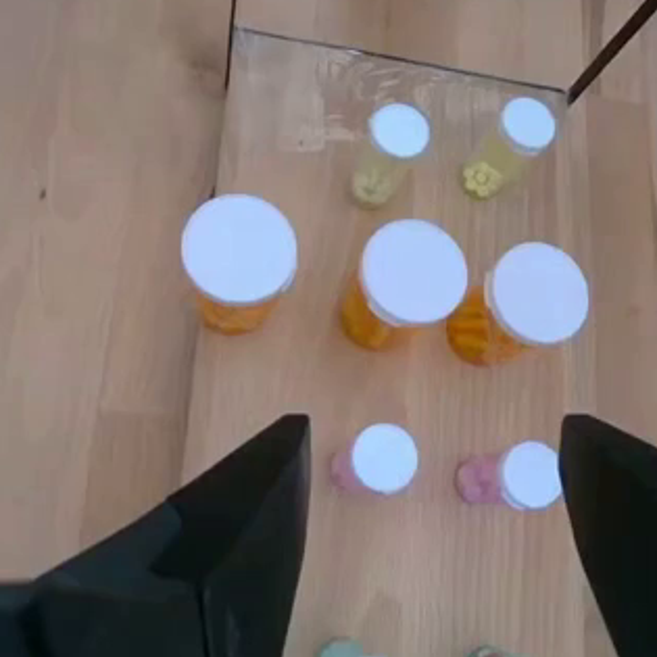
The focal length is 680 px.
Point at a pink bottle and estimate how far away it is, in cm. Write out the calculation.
Pixel: (509, 478)
Edge pixels: (504, 454), (512, 507)
Size in the image = √((512 - 504)² + (507 - 454)²) = 54 px
Physical size ≈ 2.1 cm
Depth = focal length × physical size / size in the image = 680 × 2.1 / 54 = 26.4 cm
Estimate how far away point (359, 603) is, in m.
0.305
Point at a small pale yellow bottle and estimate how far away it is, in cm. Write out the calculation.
Pixel: (522, 134)
Edge pixels: (486, 136), (528, 164)
Size in the image = √((528 - 486)² + (164 - 136)²) = 50 px
Physical size ≈ 2.4 cm
Depth = focal length × physical size / size in the image = 680 × 2.4 / 50 = 32.6 cm
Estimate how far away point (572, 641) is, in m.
0.323
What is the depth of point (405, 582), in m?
0.312
